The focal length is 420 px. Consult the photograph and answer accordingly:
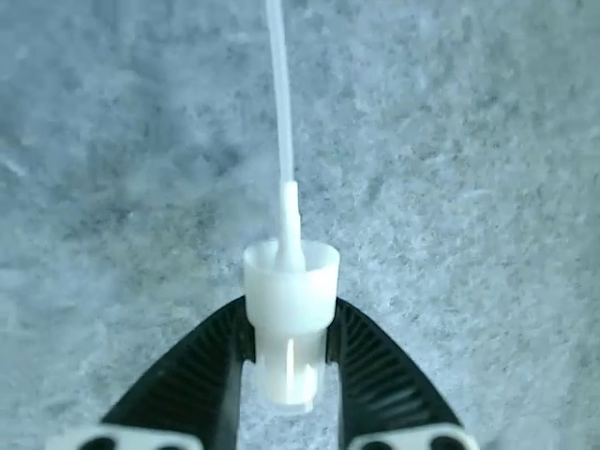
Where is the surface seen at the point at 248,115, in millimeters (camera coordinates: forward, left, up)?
(131, 19, 34)

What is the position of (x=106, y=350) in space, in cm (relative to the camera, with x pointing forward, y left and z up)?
(13.7, 6.6, -4.0)

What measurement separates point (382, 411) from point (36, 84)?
0.372 ft

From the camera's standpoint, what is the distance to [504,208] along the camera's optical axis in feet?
0.62

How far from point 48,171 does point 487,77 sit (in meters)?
0.15

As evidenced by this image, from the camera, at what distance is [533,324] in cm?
22.7

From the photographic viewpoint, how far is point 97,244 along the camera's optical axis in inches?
4.94

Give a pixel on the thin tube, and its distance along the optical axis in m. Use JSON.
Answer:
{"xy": [278, 94], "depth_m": 0.132}

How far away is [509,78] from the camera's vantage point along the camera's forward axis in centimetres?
16.7

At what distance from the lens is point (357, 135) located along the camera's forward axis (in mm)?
148

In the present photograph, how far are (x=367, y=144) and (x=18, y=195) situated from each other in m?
0.11

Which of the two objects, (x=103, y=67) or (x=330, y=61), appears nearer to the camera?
(x=103, y=67)

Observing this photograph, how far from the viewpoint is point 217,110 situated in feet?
0.41

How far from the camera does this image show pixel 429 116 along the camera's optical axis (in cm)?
15.7

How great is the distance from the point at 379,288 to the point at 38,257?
120mm

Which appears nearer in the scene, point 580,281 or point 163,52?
point 163,52

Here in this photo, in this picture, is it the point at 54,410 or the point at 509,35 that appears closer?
the point at 54,410

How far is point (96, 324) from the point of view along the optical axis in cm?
13.3
